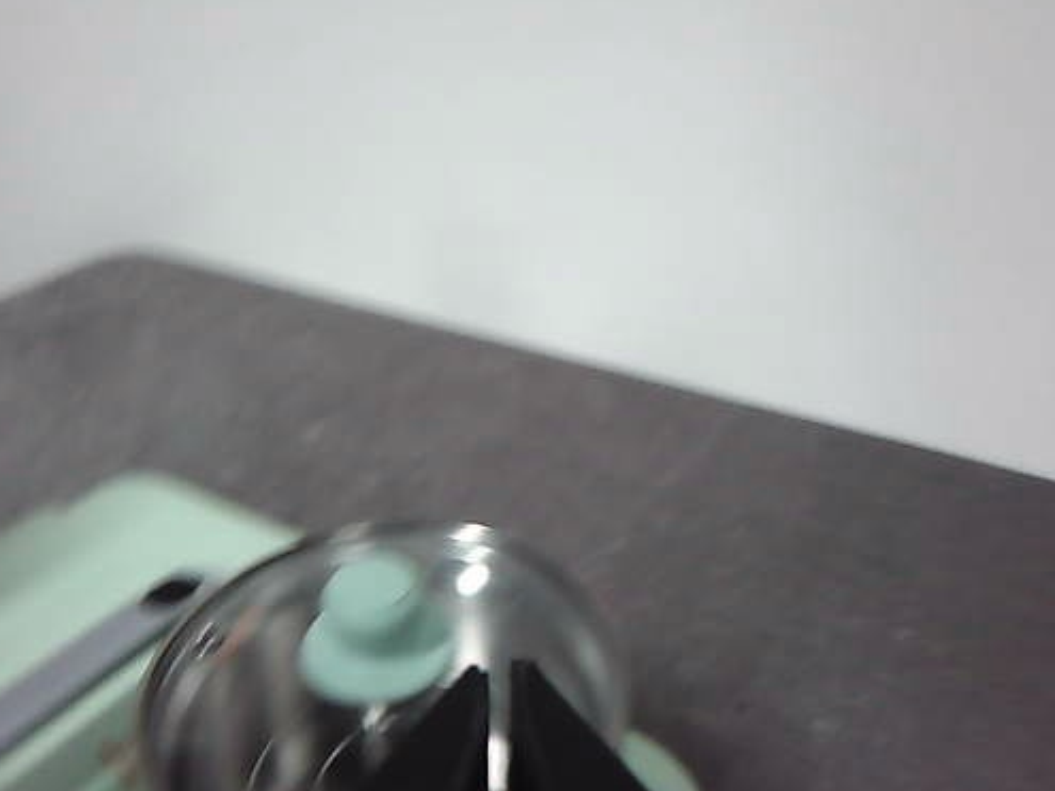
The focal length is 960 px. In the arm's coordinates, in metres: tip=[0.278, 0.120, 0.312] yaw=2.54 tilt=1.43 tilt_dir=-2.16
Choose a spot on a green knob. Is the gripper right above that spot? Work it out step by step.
Green knob: at (374, 608)
Where the gripper would land: below the image
Offset right in the image ~ -0.042 m
Offset up in the image ~ 0.139 m
Image right, in the arm's axes = (cos(yaw), sin(yaw)) = (cos(2.54), sin(2.54)) = (-0.824, 0.566)
Image up, in the arm's axes = (-sin(yaw), cos(yaw)) = (-0.566, -0.824)
Move = offset right * image right + offset up * image up = -0.042 * (-0.824, 0.566) + 0.139 * (-0.566, -0.824) = (-0.044, -0.138) m
Target = tip + move = (0.278, 0.120) + (-0.044, -0.138) = (0.234, -0.018) m
Distance to move = sqrt((-0.044)**2 + (-0.138)**2) = 0.145 m
Lined up (within 0.02 m)? 0.145 >= 0.02, so no
